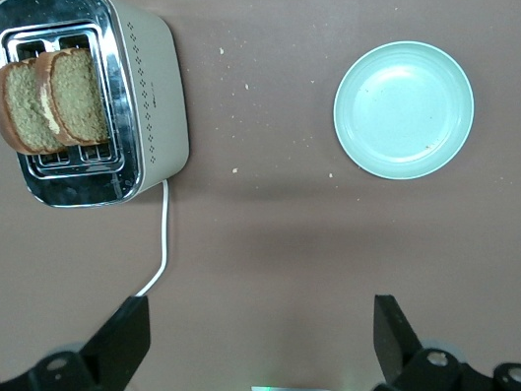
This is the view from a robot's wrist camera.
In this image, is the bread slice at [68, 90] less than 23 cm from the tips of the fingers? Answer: nope
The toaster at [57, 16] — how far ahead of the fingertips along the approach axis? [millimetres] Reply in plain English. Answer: In the pointing direction, the distance still to close between the jaws and the toaster at [57, 16] is 258 mm.
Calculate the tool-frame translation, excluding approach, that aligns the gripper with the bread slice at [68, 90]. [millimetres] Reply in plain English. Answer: The alignment correction needed for the bread slice at [68, 90] in the gripper frame is 219 mm left and 113 mm up.
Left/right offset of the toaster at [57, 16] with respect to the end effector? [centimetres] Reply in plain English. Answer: To line the gripper up with the toaster at [57, 16], it needs to move 23.6 cm left.
